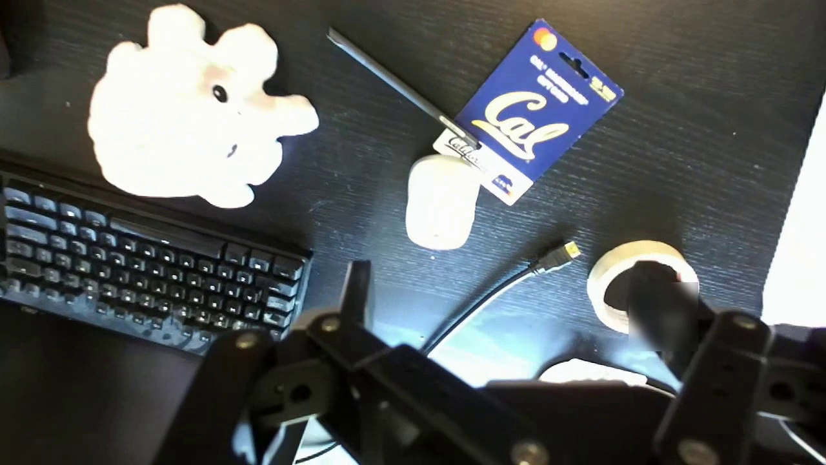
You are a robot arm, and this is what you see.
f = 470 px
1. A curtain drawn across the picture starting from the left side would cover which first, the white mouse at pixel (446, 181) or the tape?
the white mouse
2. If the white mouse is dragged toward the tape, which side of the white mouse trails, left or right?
left
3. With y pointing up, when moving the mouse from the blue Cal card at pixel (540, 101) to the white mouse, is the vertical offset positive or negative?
negative
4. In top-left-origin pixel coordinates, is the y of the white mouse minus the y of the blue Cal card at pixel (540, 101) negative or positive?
positive
